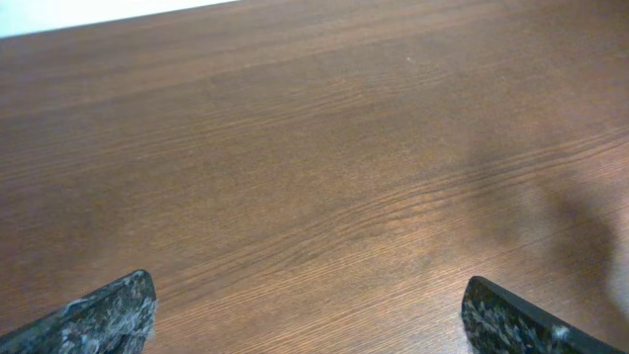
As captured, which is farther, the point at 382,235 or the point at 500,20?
the point at 500,20

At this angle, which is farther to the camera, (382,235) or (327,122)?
(327,122)

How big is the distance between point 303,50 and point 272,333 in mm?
372

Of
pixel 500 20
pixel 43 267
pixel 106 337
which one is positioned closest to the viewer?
pixel 106 337

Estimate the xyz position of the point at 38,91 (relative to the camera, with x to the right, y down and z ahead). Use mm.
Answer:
(-349, -108, 403)

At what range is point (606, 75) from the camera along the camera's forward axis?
0.492 metres

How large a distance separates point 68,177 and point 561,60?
2.306 ft

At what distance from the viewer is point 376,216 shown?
35.9cm

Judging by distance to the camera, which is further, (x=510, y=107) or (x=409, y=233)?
(x=510, y=107)

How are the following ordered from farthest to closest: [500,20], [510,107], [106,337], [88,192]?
1. [500,20]
2. [510,107]
3. [88,192]
4. [106,337]

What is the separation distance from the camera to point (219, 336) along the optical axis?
29.4 cm

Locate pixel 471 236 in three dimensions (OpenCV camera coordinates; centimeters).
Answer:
(17.5, 6.7, 35.6)

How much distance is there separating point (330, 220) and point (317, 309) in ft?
0.307

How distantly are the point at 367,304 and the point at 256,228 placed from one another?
13.7cm

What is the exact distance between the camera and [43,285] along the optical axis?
303mm

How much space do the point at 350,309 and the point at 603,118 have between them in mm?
454

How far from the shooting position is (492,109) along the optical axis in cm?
44.3

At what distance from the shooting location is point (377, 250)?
0.341m

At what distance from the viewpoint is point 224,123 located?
1.318ft

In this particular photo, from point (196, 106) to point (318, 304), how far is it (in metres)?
0.282

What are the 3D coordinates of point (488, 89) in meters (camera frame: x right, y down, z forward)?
(0.251, -0.126, 0.459)

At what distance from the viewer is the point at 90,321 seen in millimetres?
66

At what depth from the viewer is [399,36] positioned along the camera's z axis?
498 millimetres
